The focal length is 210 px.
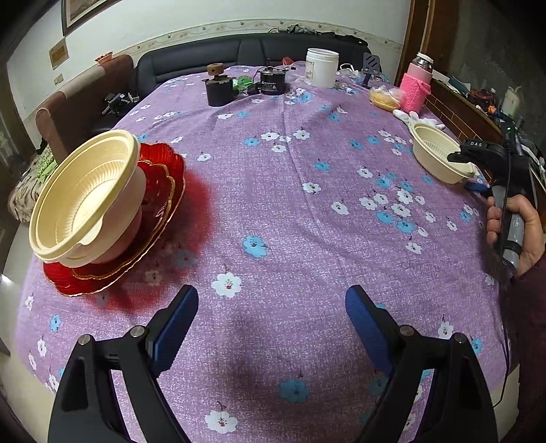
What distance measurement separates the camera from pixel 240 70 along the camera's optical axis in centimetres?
53.0

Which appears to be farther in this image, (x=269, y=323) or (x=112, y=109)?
(x=112, y=109)

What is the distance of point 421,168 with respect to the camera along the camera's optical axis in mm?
279

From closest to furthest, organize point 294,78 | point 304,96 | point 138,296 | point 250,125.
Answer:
1. point 138,296
2. point 250,125
3. point 304,96
4. point 294,78

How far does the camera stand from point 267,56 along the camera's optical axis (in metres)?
1.056

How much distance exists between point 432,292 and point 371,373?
0.107 m

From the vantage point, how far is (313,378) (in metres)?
0.128

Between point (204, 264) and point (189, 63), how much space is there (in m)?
1.551

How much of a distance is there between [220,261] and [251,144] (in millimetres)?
183

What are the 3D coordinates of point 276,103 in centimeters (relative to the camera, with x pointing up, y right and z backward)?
(25.7, 0.9, -37.2)

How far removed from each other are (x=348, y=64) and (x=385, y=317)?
164.7 centimetres

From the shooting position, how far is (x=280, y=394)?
0.120m

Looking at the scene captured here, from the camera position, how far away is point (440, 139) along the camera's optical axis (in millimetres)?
290

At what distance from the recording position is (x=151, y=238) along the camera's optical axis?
159 millimetres

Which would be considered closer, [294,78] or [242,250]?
[242,250]

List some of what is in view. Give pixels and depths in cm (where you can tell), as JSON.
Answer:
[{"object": "cream ribbed plastic bowl", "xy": [85, 201]}, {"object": "round table", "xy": [273, 211], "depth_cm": 21.7}]

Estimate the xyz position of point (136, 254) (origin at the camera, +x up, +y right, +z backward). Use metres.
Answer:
(-0.021, -0.113, -0.148)

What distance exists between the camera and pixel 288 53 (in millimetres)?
1051
